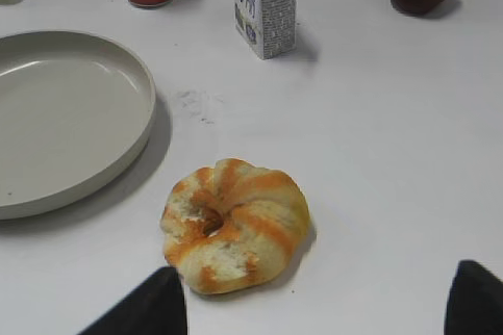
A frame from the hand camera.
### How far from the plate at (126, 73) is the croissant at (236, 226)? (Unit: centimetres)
roughly 22.6 cm

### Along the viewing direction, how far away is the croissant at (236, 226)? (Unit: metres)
Looks like 0.336 m.

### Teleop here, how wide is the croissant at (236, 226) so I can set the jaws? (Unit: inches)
It's about 4.1 in across.

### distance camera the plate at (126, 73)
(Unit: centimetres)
Looks like 47.1 cm.

